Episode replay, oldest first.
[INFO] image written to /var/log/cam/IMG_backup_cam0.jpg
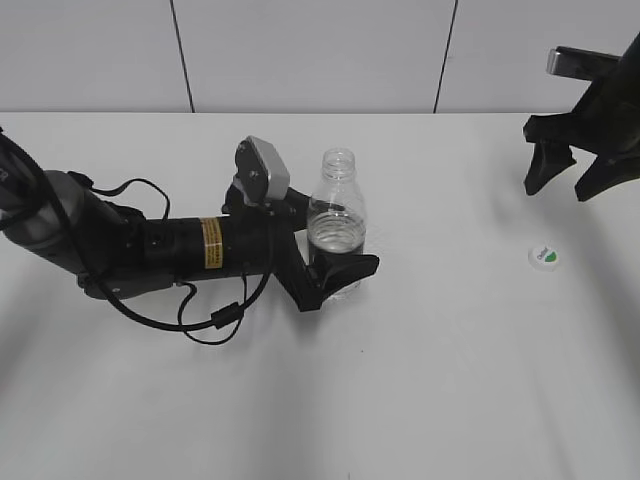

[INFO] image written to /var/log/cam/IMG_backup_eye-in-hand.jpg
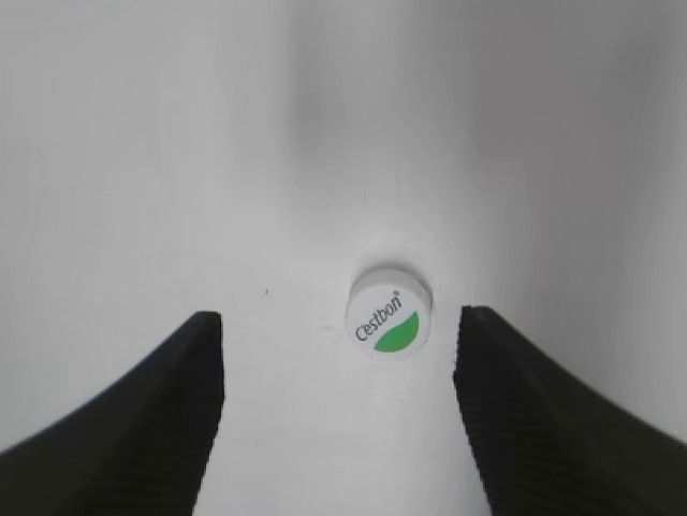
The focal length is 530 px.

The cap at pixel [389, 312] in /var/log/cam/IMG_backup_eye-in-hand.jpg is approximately 0.03 m in width.
